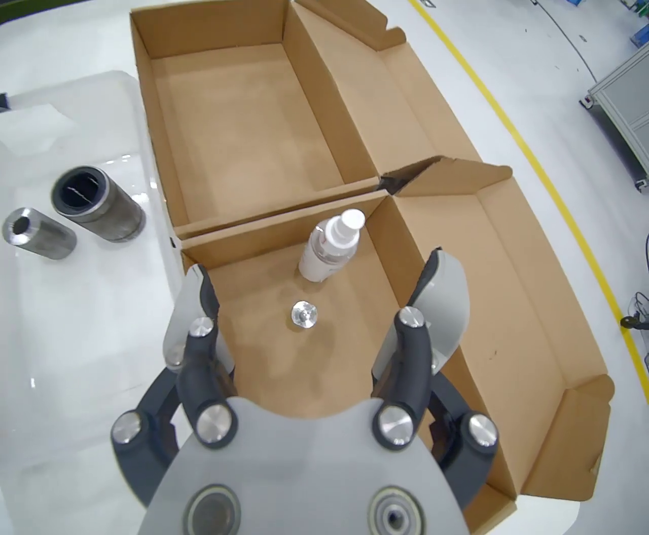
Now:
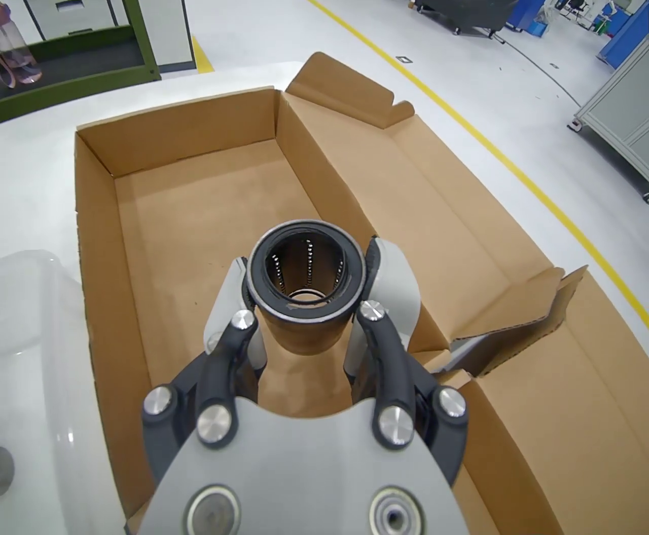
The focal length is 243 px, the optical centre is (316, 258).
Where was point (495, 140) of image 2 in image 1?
[503, 102]
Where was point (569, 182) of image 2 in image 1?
[565, 156]
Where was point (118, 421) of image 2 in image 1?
[168, 189]
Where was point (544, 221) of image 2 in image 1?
[531, 187]
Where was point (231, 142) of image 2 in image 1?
[245, 41]
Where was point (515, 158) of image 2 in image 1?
[518, 124]
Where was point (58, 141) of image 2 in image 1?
[100, 28]
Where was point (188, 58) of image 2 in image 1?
out of view
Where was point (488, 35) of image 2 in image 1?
out of view
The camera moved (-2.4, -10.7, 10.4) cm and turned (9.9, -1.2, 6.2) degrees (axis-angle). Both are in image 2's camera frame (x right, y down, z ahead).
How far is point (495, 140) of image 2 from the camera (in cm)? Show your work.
Match in image 1: (503, 102)
Lens distortion: too large to triangulate
Estimated depth ~ 153.8 cm
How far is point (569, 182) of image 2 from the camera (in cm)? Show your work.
Match in image 1: (565, 156)
Lens distortion: too large to triangulate
Estimated depth ~ 149.1 cm
